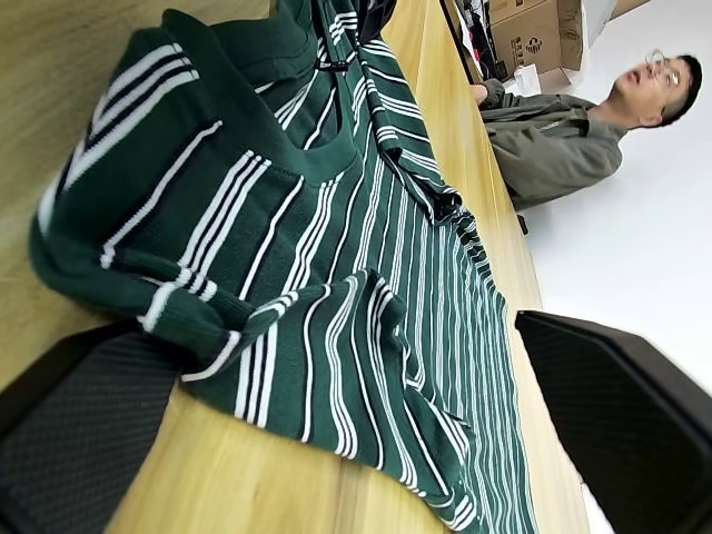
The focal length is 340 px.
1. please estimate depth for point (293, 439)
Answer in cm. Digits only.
11.7
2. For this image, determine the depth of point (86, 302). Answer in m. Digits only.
0.077
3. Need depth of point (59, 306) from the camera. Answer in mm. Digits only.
75
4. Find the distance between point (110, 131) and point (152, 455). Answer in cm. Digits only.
8.0
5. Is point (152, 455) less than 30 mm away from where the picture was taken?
No
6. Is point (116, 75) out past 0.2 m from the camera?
No
